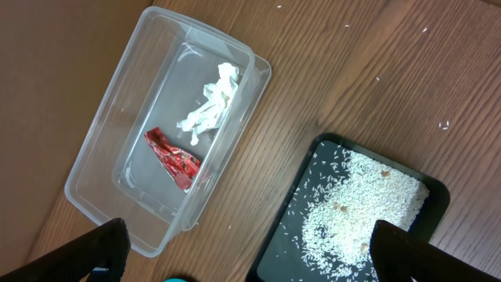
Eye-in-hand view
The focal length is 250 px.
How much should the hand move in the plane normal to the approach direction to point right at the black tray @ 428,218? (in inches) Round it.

10 inches to the right and 7 inches down

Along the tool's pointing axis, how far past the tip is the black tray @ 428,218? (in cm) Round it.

approximately 20 centimetres

